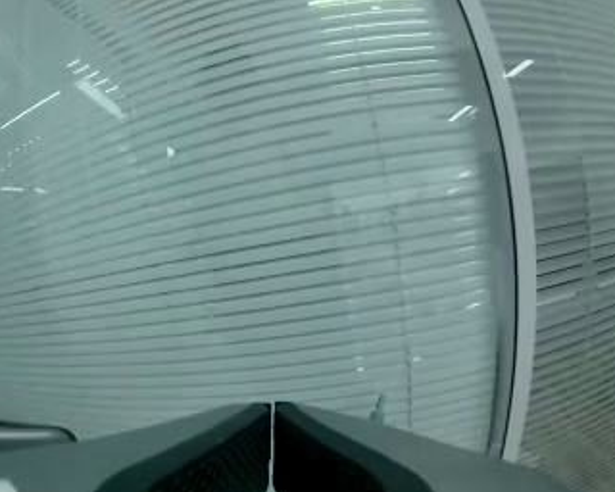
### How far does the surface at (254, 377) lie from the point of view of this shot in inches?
16.8

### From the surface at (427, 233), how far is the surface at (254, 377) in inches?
13.4

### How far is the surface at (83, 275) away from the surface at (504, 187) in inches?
27.1

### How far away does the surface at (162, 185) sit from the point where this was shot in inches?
15.9

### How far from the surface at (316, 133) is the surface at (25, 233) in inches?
22.0

